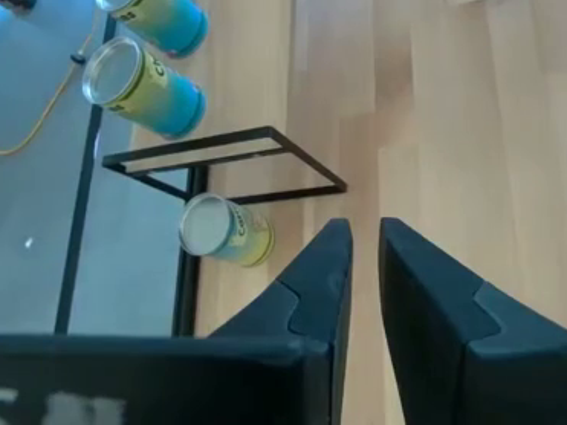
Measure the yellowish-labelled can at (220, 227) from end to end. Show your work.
Actual size: about 10.8 cm
Edge pixels: (182, 219), (272, 239)
Apparent size = sqrt((272 - 182)^2 + (239 - 219)^2) = 92 px
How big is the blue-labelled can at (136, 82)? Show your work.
Actual size: about 11.8 cm
Edge pixels: (88, 60), (202, 113)
Apparent size = sqrt((202 - 88)^2 + (113 - 60)^2) = 126 px
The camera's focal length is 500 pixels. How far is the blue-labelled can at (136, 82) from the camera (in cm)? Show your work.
Distance from the camera = focal length * actual size / apparent size = 500 * 11.8 / 126 = 46.8 cm
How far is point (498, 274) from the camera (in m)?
0.482
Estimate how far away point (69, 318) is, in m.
1.801
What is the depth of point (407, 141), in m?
0.570
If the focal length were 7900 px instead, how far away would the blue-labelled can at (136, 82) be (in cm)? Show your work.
Distance from the camera = focal length * actual size / apparent size = 7900 * 11.8 / 126 = 739.8 cm
